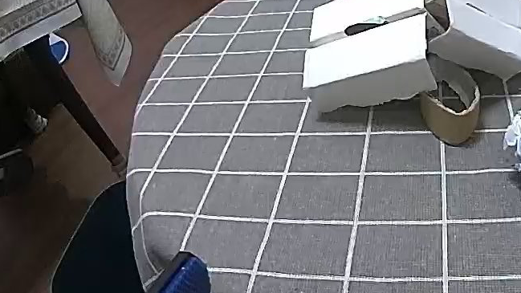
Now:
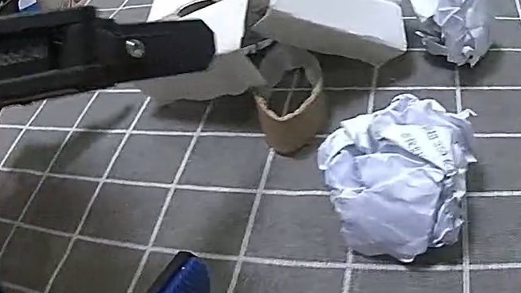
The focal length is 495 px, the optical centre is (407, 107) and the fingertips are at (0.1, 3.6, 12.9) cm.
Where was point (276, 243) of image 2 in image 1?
[469, 208]
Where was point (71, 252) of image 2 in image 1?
[272, 234]
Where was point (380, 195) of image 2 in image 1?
out of view
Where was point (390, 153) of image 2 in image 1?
out of view
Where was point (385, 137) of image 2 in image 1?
out of view
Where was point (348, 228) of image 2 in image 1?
out of view
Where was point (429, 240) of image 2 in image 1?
out of view
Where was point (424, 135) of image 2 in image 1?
out of view
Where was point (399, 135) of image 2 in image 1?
out of view
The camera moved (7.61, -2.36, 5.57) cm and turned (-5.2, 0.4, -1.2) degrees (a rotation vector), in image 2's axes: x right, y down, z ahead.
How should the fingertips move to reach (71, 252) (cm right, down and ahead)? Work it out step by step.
Same point in image 1: (272, 234)
Lens distortion: too large to triangulate
Depth: about 16.7 cm
Right of the camera: about -14.2 cm
Down from the camera: about 6.1 cm
Offset = (right, down, depth) - fingertips = (-14.2, 6.1, 16.7) - (0.1, 3.6, 12.9) = (-14.3, 2.5, 3.8) cm
Between the fingers? no
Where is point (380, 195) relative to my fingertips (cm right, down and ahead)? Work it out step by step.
Same point in image 1: out of view, so can't triangulate
Depth: about 15.8 cm
Right of the camera = (x - centre x) * depth / focal length = (380 - 407) * 15.8 / 495 = -0.9 cm
Down from the camera = (y - centre y) * depth / focal length = (195 - 107) * 15.8 / 495 = 2.8 cm
Offset = (right, down, depth) - fingertips = (-0.9, 2.8, 15.8) - (0.1, 3.6, 12.9) = (-1.0, -0.8, 2.9) cm
Between the fingers? no
